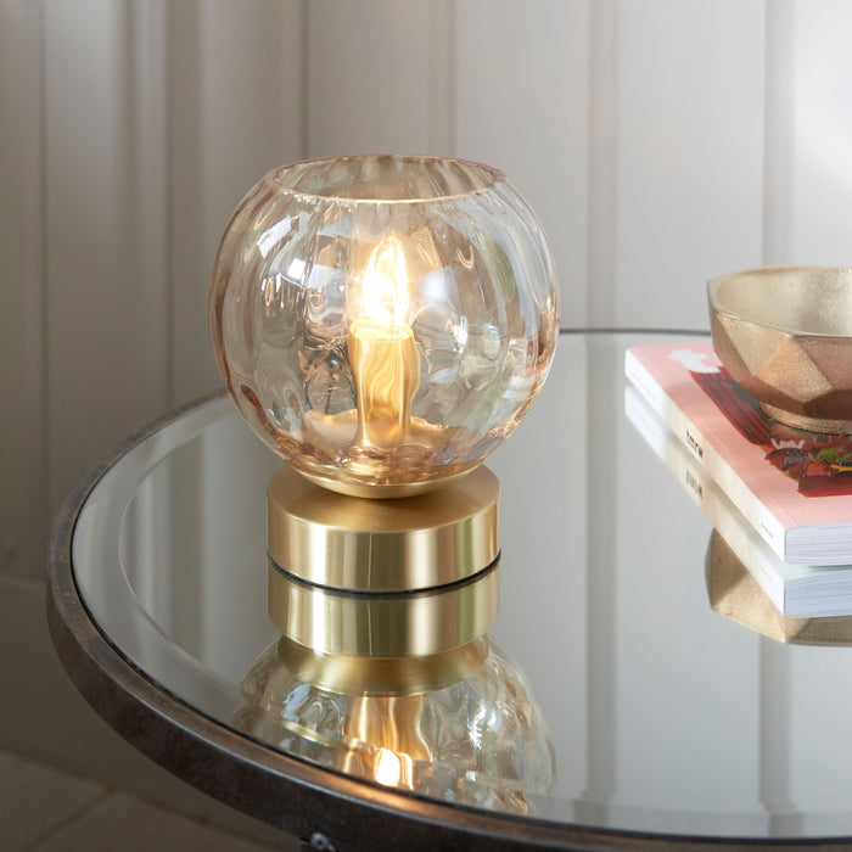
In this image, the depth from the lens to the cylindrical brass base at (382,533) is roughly 30.1 inches.
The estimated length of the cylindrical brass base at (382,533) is 3.9 inches.
